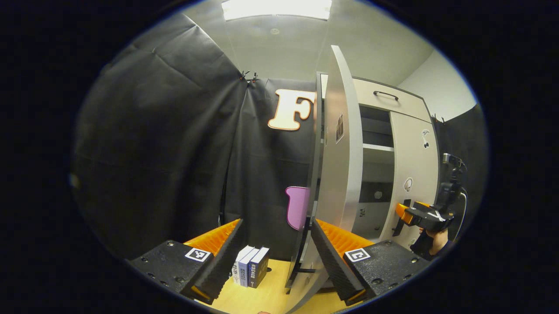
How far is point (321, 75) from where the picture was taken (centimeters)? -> Roughly 40.6 cm
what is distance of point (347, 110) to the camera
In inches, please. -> Roughly 5.2 in
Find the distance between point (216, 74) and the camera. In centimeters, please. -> Roughly 43.1 cm
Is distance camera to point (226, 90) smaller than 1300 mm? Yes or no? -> Yes
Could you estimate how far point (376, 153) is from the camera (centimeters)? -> Roughly 43.0 cm
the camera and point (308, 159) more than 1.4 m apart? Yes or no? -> No
